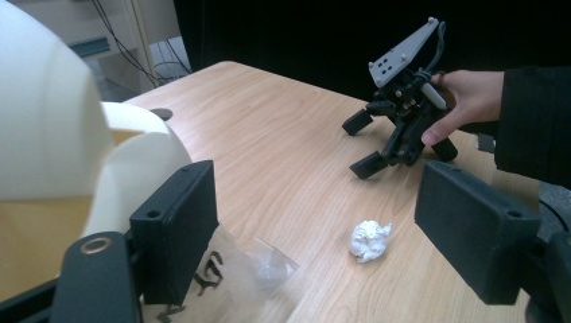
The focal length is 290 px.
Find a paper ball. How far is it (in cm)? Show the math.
Pixel: (369, 240)
Endpoints: (365, 261), (373, 220)
Size in the image = √((373 - 365)² + (261 - 220)²) = 42 px
Real size ≈ 3.7 cm
Distance = focal length · real size / size in the image = 290 · 3.7 / 42 = 25.5 cm
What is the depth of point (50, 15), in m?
1.18
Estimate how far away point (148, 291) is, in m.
0.07
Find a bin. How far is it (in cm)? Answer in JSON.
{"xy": [74, 155], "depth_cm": 9.1}
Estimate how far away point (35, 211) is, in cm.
17.0
